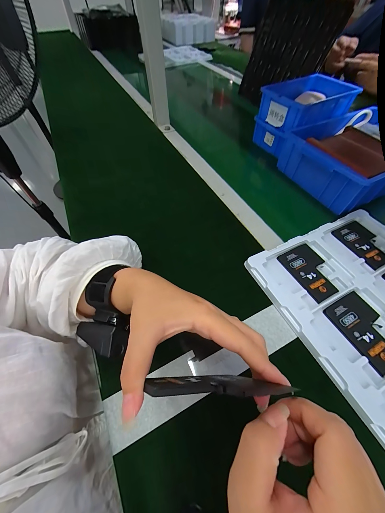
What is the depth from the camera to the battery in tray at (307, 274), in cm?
32.3
